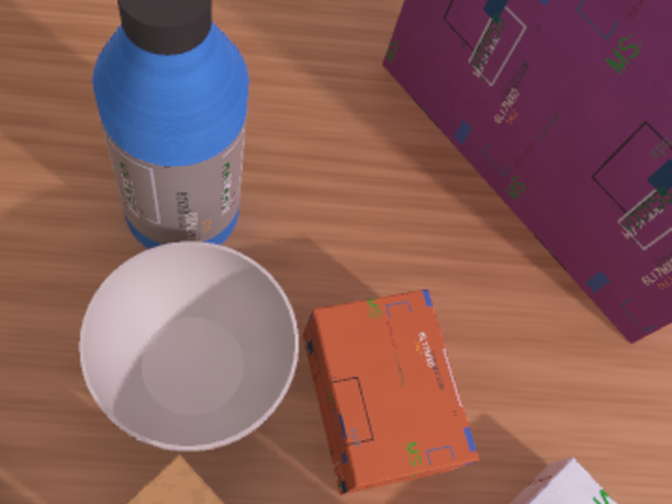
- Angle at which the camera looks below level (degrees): 64
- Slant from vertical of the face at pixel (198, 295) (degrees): 42
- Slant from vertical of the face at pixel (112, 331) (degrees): 31
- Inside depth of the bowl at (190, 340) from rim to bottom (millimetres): 38
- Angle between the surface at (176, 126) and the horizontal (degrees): 61
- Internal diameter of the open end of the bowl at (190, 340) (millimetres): 86
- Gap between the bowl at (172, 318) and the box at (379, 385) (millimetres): 9
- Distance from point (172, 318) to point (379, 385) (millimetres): 102
